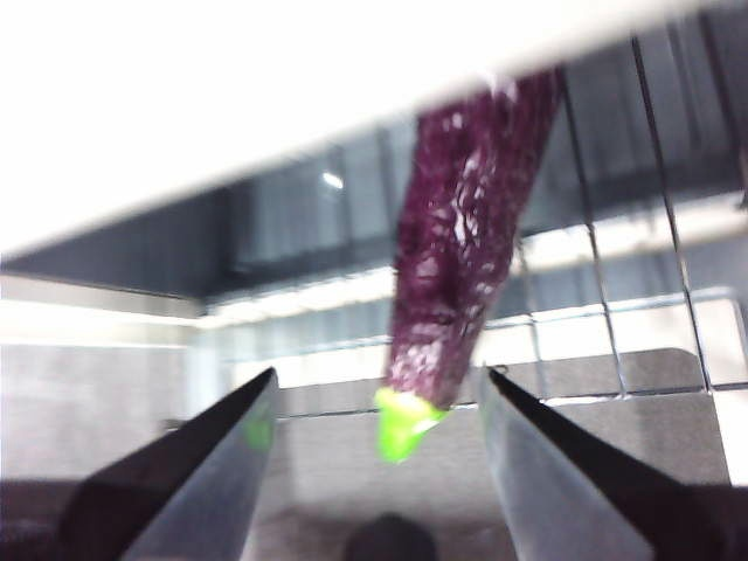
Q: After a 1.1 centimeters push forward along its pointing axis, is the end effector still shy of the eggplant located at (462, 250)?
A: yes
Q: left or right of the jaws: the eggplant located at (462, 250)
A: right
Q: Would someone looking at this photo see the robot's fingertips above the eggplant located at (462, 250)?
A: no
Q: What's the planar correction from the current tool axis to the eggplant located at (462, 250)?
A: 2.3 centimeters right and 2.6 centimeters up
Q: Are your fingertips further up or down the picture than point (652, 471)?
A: up
